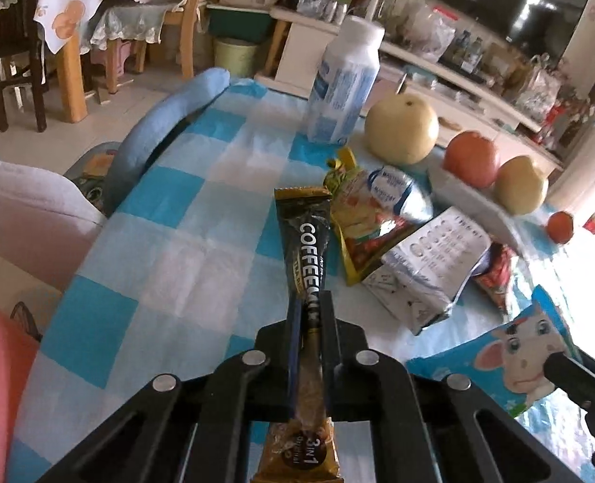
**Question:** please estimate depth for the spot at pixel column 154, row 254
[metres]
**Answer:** 0.169

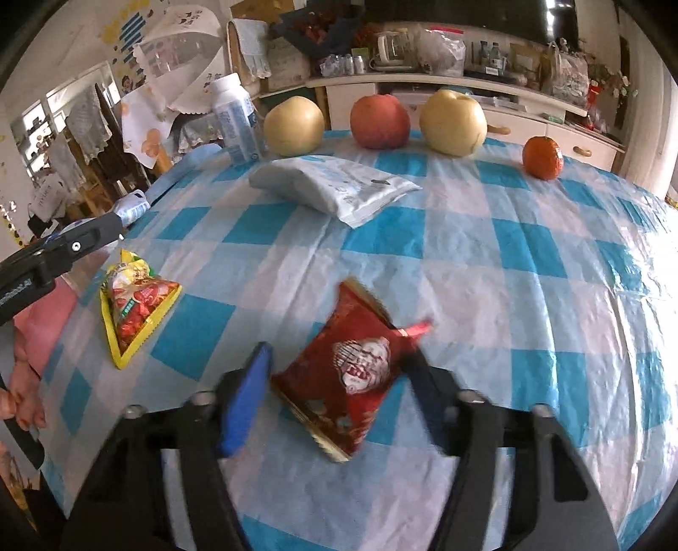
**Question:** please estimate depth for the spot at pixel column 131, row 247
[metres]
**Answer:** 0.245

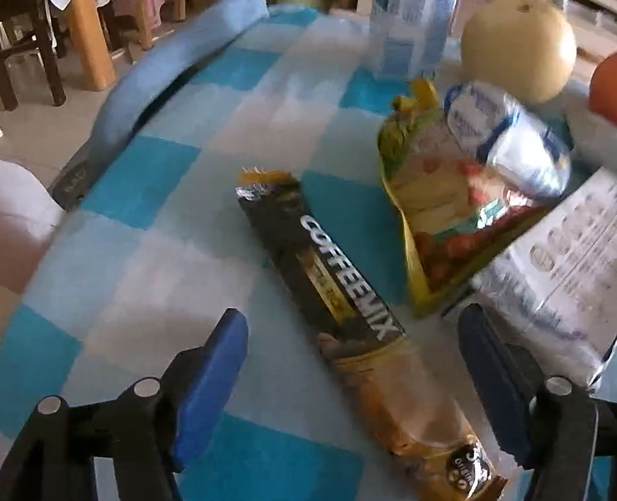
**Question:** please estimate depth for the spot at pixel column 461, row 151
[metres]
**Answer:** 0.126

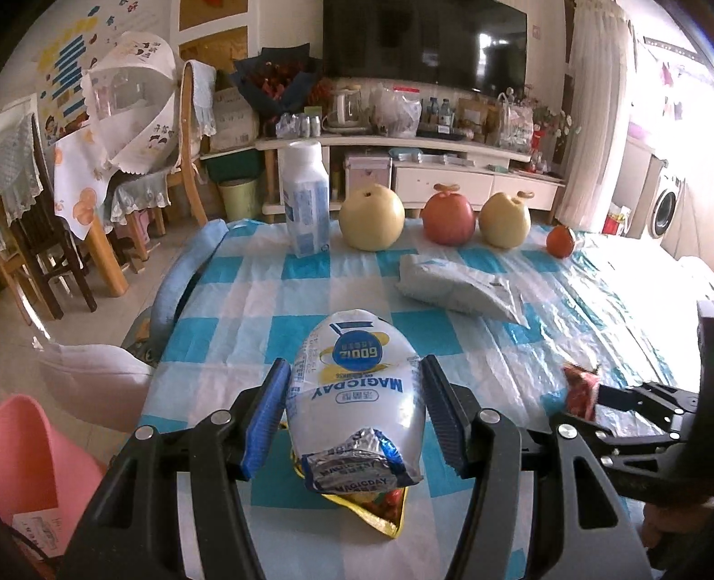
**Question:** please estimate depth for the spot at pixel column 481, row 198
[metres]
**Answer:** 1.354

